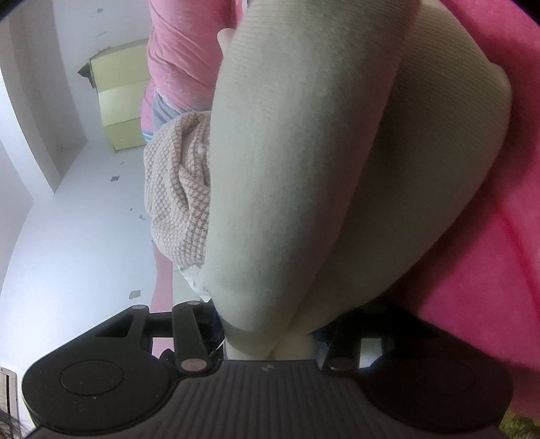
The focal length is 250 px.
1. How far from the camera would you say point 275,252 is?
Roughly 0.06 meters.
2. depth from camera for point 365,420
Roughly 0.04 meters.
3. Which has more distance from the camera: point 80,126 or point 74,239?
Point 80,126.
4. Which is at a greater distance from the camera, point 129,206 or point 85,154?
Point 85,154.
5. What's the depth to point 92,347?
Roughly 0.05 meters.
